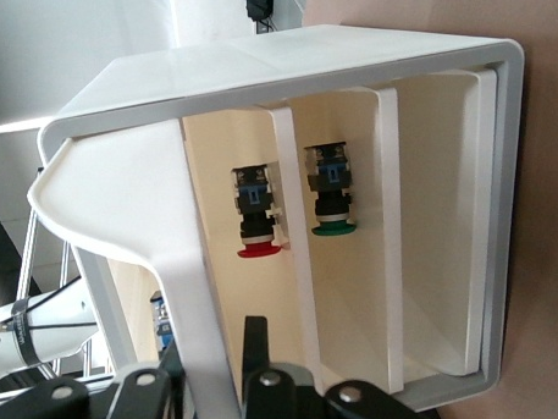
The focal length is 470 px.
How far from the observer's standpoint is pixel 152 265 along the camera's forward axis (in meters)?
0.127

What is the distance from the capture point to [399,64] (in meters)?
0.275

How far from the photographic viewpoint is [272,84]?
26.3 cm

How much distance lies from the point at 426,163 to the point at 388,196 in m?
0.085

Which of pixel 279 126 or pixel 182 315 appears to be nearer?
pixel 182 315

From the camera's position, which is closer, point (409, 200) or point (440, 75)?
point (440, 75)

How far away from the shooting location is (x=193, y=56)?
42.2 centimetres

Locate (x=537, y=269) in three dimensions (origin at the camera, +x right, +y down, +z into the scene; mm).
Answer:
(175, 40, 333)

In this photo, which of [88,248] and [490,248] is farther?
[490,248]

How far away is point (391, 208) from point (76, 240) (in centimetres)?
22.7

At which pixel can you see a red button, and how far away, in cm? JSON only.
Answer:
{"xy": [258, 213], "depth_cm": 40.9}

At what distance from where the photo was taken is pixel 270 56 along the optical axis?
35.6 cm

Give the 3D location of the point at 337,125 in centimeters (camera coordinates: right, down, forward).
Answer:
(4.8, -7.0, 39.4)

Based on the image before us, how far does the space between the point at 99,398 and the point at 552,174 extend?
29.1 cm

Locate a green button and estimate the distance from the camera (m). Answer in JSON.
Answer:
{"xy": [331, 200], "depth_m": 0.406}

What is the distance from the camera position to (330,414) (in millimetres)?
115

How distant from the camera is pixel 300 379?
0.138 metres

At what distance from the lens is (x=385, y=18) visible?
473mm

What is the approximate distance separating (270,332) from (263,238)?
0.079 m
